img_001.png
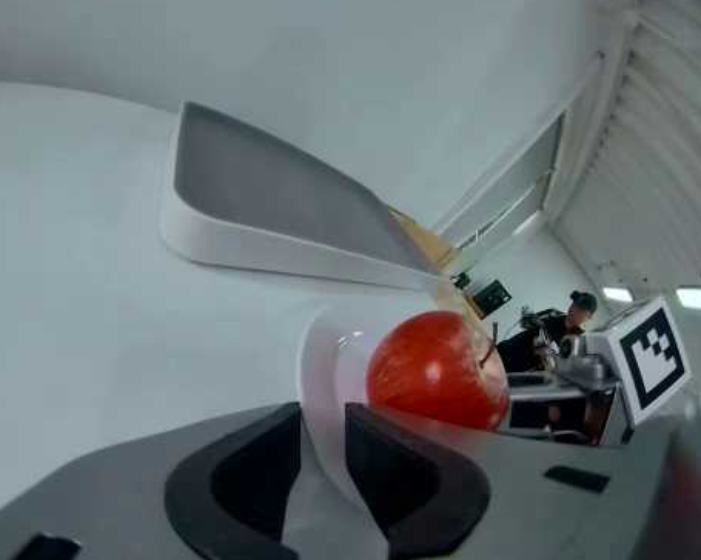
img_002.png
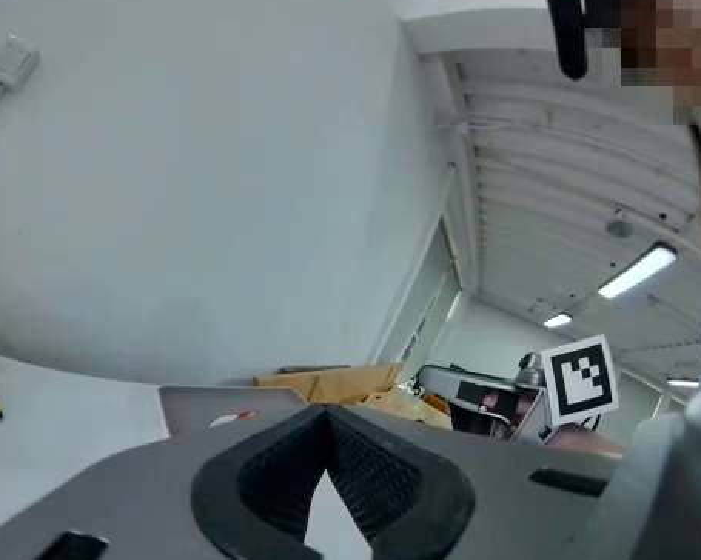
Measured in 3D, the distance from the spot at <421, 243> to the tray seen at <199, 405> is 167.7 cm.
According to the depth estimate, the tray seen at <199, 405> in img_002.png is 36.7 cm from the camera.
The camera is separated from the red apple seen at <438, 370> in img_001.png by 9.2 cm.
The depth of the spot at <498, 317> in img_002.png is 476.2 cm.
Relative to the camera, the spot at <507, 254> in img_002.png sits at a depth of 309.1 cm.
